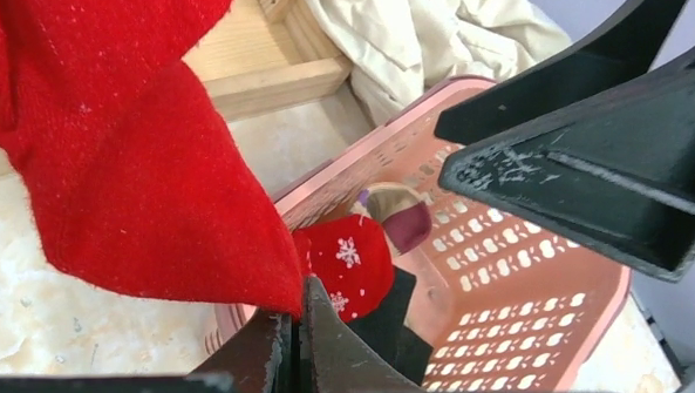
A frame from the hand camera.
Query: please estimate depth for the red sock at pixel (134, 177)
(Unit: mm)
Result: 87mm
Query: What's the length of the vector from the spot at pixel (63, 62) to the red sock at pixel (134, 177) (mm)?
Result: 22mm
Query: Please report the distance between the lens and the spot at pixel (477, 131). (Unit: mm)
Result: 246mm
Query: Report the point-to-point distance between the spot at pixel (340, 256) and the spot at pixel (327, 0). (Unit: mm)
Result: 257mm
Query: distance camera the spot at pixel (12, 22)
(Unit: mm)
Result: 72mm
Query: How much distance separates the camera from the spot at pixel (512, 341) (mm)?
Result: 394mm
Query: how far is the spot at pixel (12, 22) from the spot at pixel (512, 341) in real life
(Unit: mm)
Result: 391mm
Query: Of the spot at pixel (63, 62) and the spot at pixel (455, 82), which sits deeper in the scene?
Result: the spot at pixel (455, 82)
